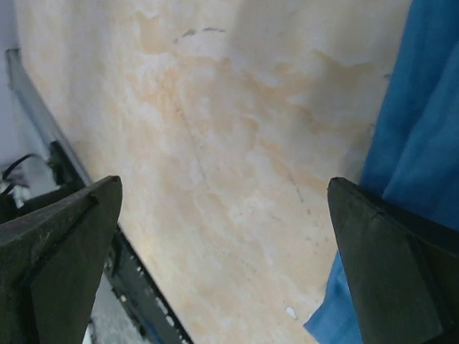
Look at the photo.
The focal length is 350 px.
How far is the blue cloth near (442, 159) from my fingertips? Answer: 82 mm
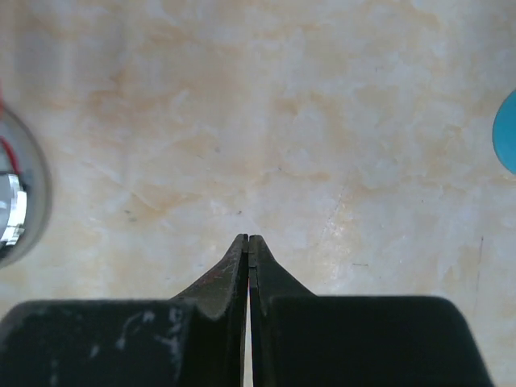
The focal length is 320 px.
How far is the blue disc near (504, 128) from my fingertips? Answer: 217 mm
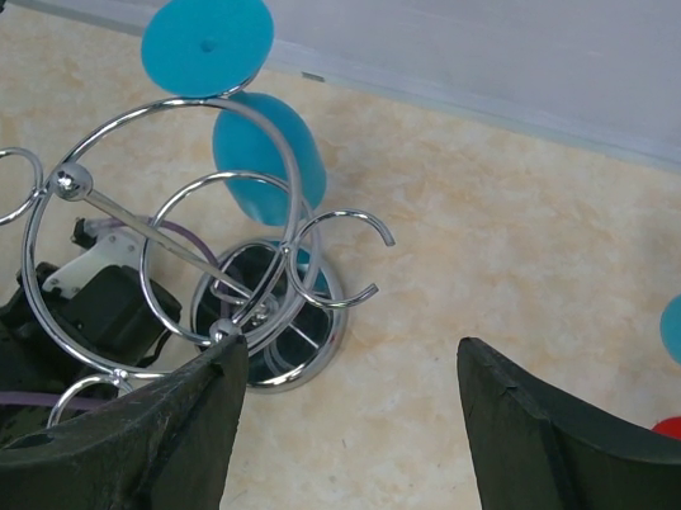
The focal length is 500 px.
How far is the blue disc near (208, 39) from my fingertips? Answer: 212 mm
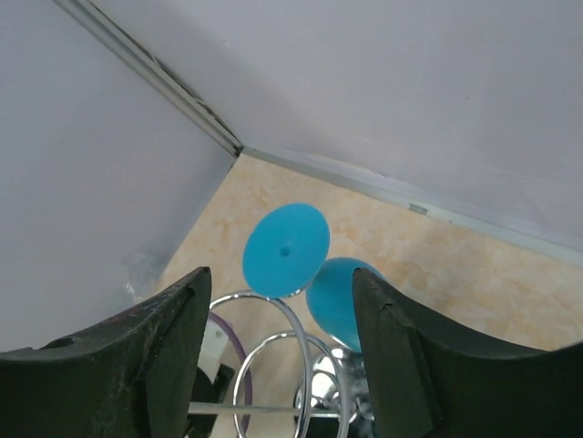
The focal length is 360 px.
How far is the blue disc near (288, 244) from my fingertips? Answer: 115 mm
